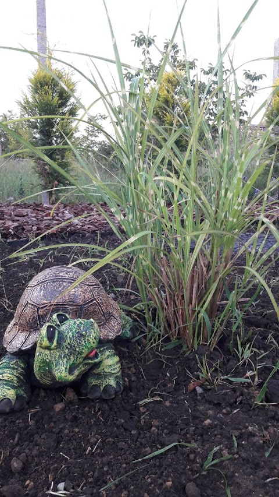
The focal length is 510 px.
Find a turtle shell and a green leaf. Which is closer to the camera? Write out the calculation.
Turtle shell: pixel (67, 303), depth ≈ 93.7 cm
Green leaf: pixel (164, 450), depth ≈ 78.4 cm
Comparison: 78.4 < 93.7
Closer: green leaf
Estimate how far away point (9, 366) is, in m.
0.916
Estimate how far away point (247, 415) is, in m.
0.852
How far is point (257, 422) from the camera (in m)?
0.832
